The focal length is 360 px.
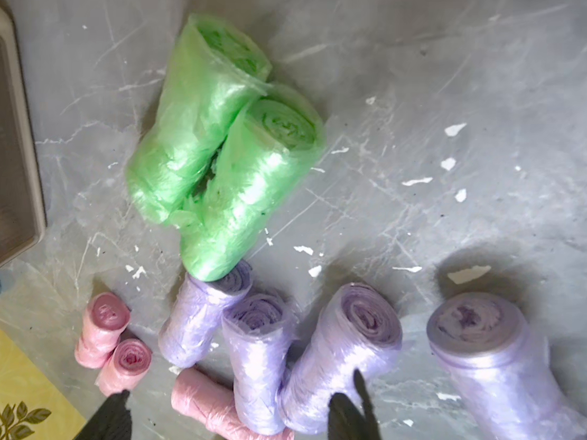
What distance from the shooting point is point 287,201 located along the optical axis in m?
0.192

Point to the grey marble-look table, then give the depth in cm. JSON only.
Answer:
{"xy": [524, 54], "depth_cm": 13.0}

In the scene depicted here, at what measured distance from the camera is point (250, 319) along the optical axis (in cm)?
21.4

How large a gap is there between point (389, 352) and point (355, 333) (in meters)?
0.016

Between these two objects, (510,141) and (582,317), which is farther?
(582,317)

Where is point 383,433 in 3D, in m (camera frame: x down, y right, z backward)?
(0.131, 0.056, -0.257)

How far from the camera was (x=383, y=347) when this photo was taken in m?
0.174

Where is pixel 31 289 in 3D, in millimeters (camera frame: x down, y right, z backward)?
(88, -350, -420)

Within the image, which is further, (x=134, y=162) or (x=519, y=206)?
(x=134, y=162)

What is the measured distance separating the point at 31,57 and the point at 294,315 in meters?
0.239

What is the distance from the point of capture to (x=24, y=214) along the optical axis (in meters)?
0.270

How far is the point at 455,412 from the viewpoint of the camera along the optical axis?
0.725 feet

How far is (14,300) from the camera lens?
0.473m

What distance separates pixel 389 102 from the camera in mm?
151

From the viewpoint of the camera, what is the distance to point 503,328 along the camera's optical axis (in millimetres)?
154

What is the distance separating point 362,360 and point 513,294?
67 millimetres

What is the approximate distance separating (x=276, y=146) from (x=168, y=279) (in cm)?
17.9

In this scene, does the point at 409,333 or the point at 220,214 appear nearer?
the point at 220,214
